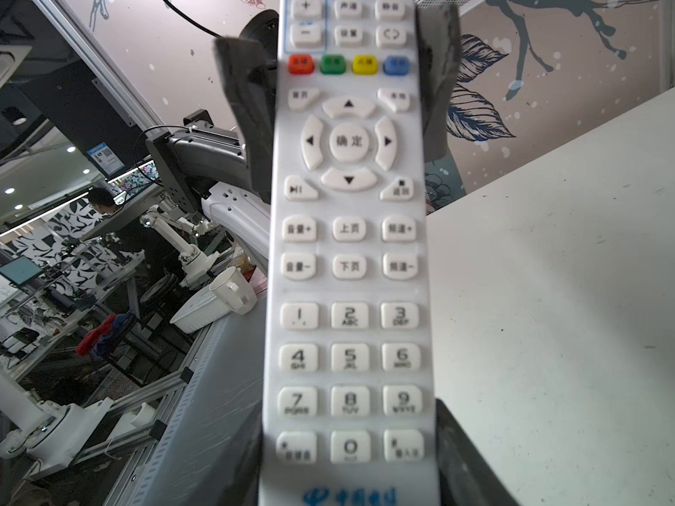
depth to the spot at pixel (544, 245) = 0.429m.
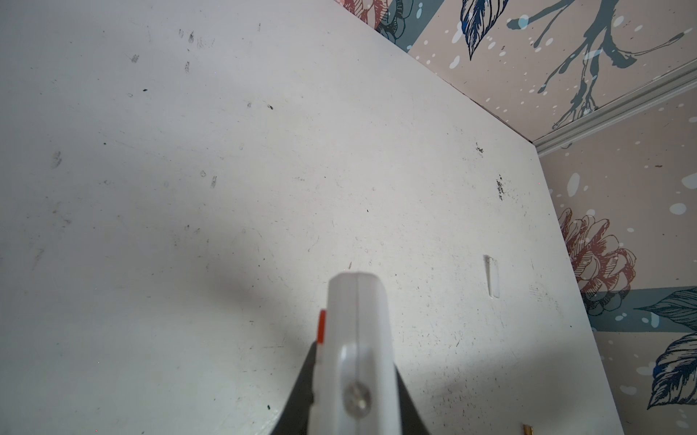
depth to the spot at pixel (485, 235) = 0.447m.
